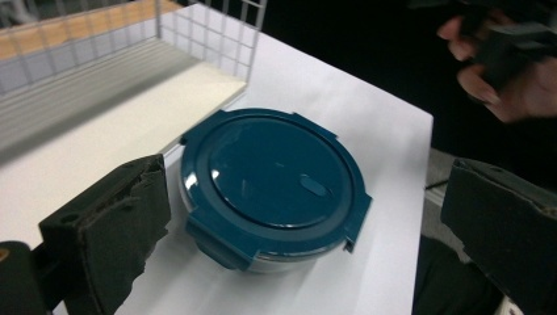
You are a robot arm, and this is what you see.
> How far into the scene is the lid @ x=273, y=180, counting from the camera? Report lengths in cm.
Estimated at 21.4 cm.
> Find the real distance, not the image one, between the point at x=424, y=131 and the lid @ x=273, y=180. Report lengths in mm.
Roughly 344 mm in a straight line.
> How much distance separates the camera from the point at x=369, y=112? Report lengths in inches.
It's 17.8 in away.
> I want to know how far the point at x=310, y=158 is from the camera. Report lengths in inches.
Around 9.5 in.
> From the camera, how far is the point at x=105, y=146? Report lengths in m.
Somewhere near 0.263 m.
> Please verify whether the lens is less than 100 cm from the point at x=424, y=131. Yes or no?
Yes
